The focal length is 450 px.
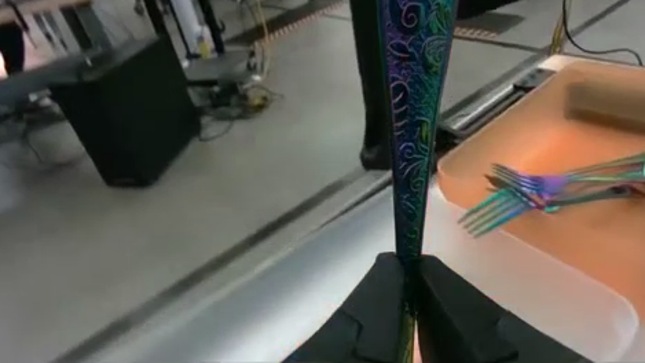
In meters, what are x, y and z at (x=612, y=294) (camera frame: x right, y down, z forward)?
(0.154, 0.060, 0.219)

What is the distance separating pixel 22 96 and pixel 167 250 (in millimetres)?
1146

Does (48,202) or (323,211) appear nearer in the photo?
(323,211)

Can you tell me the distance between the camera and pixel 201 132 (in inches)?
107.46

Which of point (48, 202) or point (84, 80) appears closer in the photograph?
point (84, 80)

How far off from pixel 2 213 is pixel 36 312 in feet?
3.09

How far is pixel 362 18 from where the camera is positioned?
1.69 metres

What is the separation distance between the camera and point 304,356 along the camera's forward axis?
6.0 centimetres

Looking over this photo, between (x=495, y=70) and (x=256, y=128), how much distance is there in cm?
150.5

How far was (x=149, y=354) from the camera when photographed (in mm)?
270

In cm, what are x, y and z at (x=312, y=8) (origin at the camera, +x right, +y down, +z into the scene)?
(-8.6, -171.1, 450.3)

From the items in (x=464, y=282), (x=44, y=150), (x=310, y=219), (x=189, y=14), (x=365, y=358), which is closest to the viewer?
(x=365, y=358)

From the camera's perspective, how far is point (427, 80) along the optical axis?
0.290 feet

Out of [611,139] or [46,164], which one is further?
[46,164]

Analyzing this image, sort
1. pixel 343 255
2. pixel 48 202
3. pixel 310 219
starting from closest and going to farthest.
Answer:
pixel 343 255 → pixel 310 219 → pixel 48 202

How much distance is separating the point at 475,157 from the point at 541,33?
10.452 ft

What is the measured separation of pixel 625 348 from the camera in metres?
0.21

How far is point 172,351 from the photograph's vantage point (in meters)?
0.28

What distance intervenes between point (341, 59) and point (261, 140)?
1.12 metres

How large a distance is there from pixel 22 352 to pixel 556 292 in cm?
180.3

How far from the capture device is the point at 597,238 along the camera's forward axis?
331 millimetres

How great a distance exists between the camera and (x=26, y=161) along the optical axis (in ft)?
9.40

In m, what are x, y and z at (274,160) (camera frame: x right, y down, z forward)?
(-0.235, -0.105, 2.273)
